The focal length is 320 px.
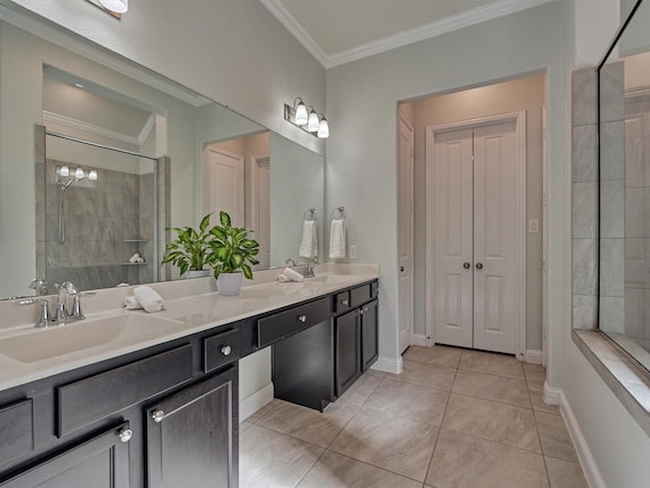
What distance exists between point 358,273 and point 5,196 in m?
2.27

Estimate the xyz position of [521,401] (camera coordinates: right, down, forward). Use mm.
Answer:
(1336, 1074, 2208)

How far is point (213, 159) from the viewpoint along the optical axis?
1.85 m

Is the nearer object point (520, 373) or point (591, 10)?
point (591, 10)

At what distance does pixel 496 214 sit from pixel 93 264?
10.5ft

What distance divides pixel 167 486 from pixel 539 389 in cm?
253

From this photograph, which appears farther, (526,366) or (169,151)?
(526,366)

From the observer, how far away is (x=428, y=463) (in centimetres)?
159

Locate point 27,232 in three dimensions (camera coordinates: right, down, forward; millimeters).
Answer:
(-1051, -40, 1110)

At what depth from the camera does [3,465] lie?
0.65 meters

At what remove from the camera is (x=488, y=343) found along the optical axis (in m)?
3.16

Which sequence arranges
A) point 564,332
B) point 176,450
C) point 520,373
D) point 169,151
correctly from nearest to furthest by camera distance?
point 176,450 < point 169,151 < point 564,332 < point 520,373

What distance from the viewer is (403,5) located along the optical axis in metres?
2.29

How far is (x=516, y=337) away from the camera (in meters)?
3.01

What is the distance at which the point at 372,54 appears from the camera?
278cm

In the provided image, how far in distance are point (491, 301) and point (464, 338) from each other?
0.47 metres

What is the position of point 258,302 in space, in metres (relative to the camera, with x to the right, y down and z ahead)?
(-0.31, 0.27, 1.47)

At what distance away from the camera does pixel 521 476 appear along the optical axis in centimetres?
151

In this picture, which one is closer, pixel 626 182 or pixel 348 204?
pixel 626 182

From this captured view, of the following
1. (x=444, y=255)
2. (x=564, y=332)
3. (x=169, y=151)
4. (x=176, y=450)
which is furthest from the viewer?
(x=444, y=255)

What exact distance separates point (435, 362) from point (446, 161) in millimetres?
1981

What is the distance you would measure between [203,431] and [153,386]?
283 mm

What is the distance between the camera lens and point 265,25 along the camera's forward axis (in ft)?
7.32
